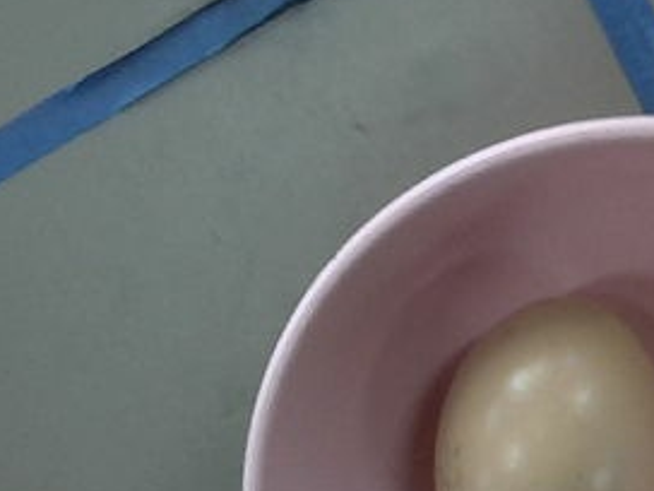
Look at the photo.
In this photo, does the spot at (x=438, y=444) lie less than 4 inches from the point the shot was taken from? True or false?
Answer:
False.
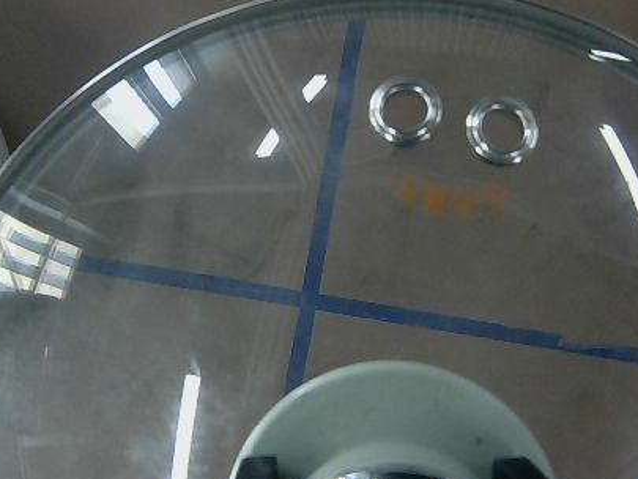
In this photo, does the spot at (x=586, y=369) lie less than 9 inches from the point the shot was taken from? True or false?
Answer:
False.
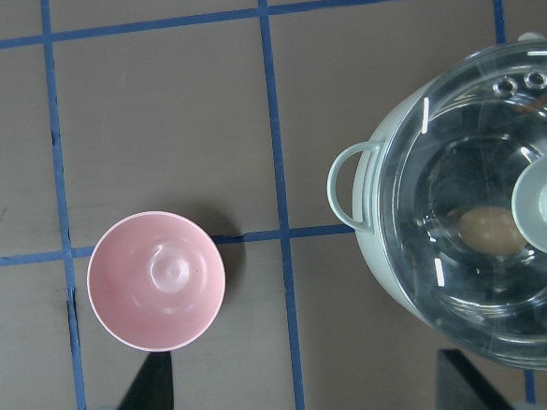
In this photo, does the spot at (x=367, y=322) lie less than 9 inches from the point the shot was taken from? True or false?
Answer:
False.
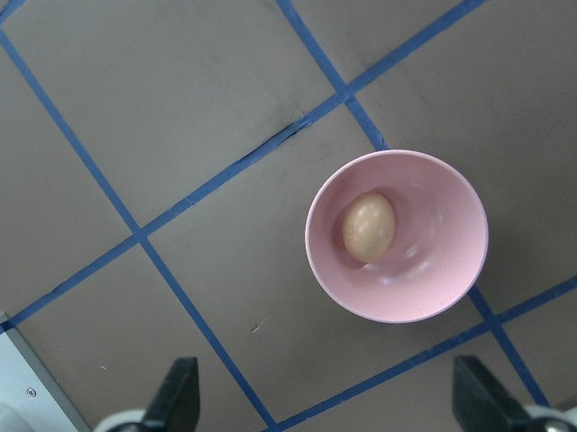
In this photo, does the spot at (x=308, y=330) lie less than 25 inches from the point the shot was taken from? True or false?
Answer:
True.
